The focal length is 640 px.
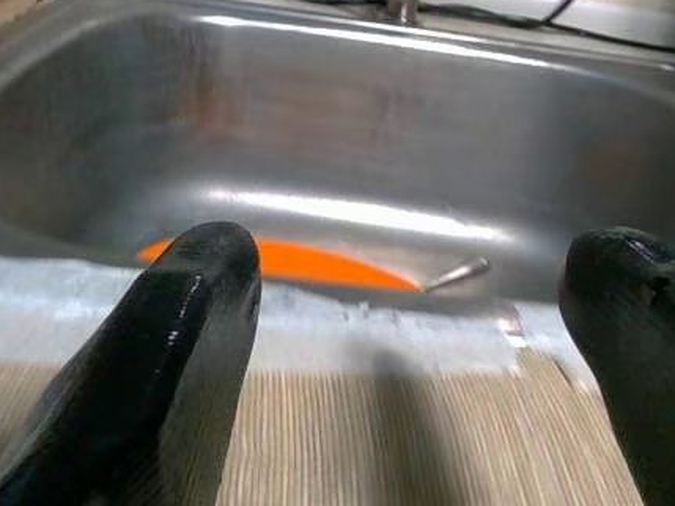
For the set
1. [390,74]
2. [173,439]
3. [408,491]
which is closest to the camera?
[173,439]

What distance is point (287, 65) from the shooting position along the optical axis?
520mm

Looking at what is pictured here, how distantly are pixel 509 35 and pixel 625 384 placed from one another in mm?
553

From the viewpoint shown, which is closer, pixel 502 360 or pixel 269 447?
pixel 269 447

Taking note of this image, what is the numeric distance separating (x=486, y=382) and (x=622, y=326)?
0.075m

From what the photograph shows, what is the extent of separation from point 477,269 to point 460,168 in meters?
0.093

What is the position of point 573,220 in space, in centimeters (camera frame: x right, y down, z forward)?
(21.6, -3.0, 56.8)

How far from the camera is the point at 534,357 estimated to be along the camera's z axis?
0.168 meters

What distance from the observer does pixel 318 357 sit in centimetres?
15.5

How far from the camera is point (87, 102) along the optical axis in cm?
43.3

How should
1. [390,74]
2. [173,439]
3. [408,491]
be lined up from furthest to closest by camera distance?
[390,74]
[408,491]
[173,439]

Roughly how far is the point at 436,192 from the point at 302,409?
46.4 cm

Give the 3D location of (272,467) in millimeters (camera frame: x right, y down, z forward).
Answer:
(-12, 42, 127)

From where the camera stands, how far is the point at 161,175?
0.525 m

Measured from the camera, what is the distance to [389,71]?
0.527 meters

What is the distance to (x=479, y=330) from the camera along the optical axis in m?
0.174

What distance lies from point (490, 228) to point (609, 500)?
47.4cm

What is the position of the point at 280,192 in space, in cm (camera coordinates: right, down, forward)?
(-5.1, -5.6, 57.2)

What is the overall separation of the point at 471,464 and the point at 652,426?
62mm

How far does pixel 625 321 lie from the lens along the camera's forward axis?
0.277ft

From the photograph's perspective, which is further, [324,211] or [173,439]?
[324,211]

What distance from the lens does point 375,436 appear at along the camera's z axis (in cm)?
13.7

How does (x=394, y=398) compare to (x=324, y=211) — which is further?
(x=324, y=211)
